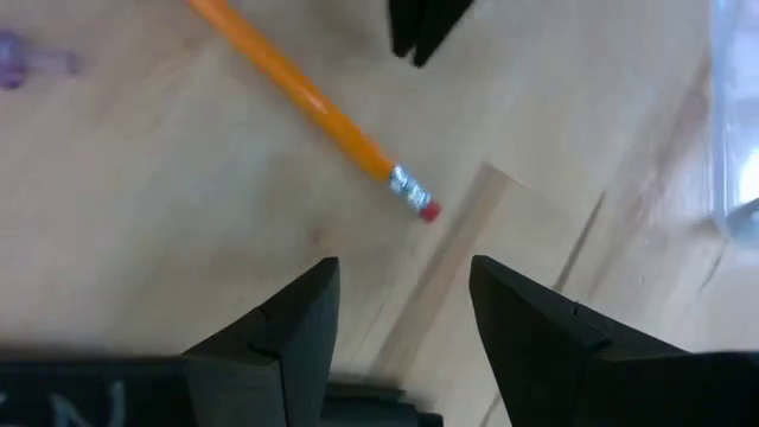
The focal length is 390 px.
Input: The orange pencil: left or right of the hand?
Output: Left.
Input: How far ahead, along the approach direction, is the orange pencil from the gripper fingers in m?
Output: Roughly 0.024 meters.
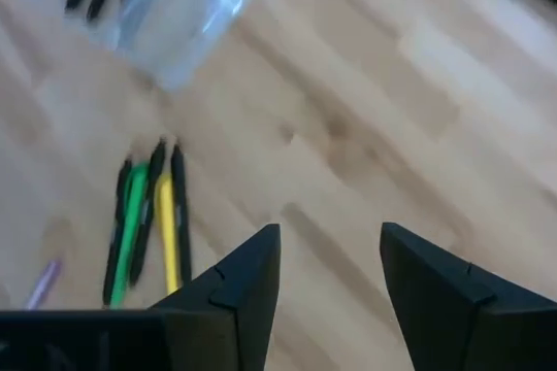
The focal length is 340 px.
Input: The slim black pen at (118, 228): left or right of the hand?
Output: Left.
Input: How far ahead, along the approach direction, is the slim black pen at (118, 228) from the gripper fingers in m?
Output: Roughly 0.188 meters.
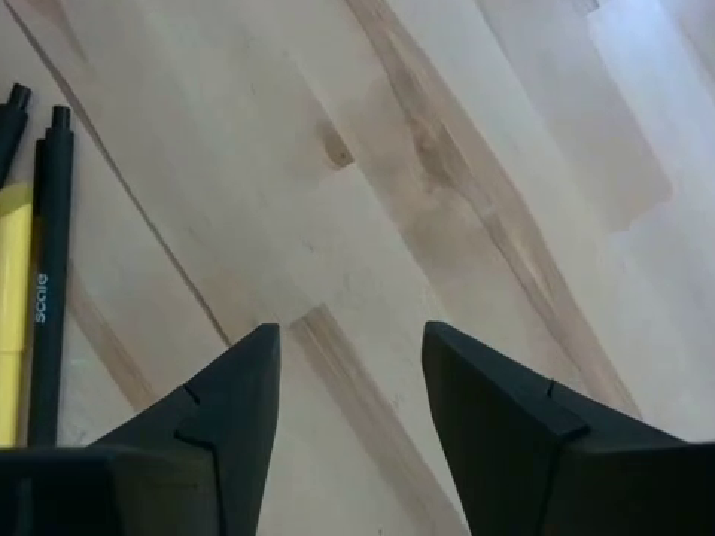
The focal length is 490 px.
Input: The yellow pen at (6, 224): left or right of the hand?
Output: Left.
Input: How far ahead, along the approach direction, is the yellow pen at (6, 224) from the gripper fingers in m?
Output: Roughly 0.075 meters.
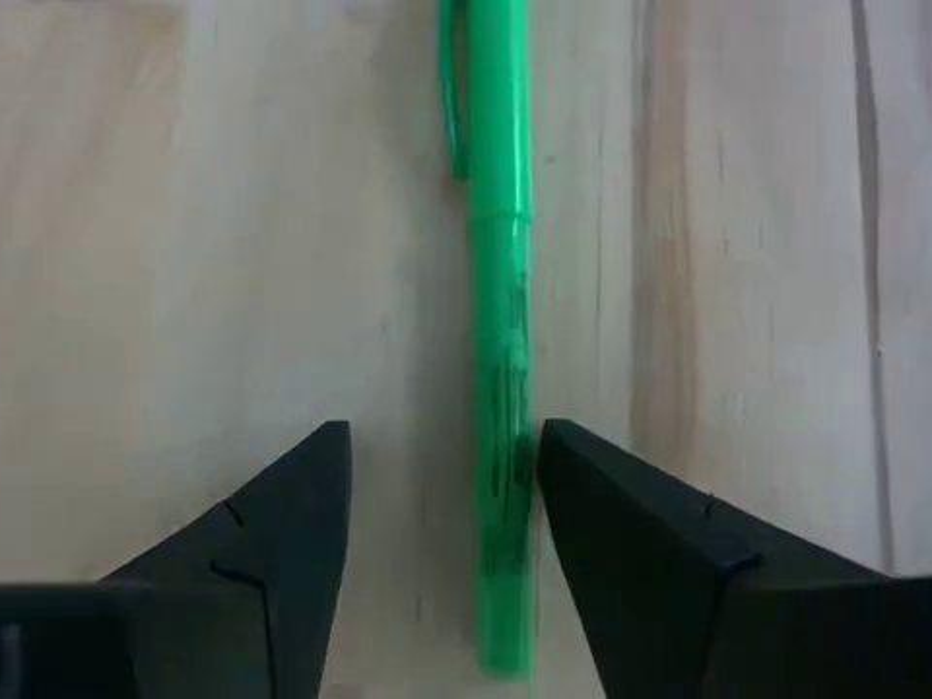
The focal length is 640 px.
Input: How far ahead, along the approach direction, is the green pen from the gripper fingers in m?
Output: Roughly 0.014 meters.
